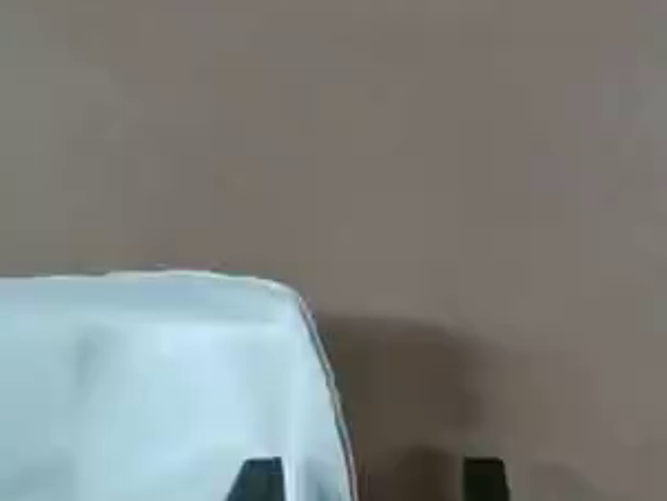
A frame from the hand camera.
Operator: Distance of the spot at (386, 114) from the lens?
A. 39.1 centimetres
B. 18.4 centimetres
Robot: B.
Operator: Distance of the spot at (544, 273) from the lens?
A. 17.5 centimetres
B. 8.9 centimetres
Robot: A.
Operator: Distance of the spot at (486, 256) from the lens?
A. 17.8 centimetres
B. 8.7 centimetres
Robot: A.
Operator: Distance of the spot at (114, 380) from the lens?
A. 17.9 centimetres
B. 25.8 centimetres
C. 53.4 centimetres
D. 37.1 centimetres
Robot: A.
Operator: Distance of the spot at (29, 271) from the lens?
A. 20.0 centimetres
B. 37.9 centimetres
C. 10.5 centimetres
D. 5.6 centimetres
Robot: A.
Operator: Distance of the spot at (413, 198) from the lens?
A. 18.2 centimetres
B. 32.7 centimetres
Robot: A.
